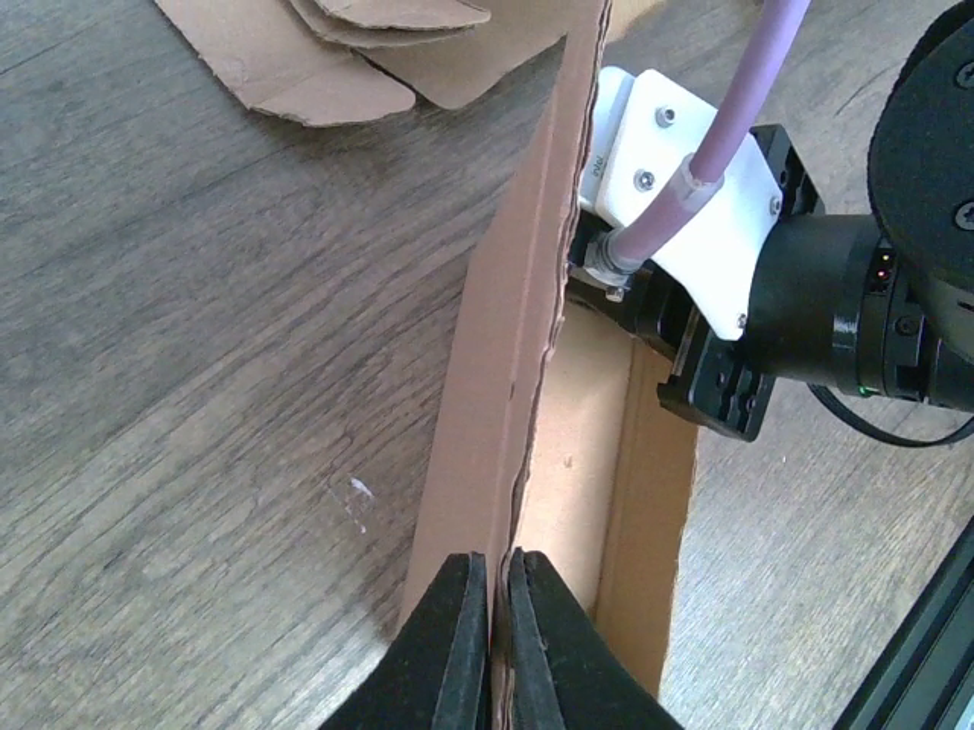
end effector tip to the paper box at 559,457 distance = 18 cm
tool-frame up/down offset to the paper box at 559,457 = down: 8 cm
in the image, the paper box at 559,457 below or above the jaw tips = above
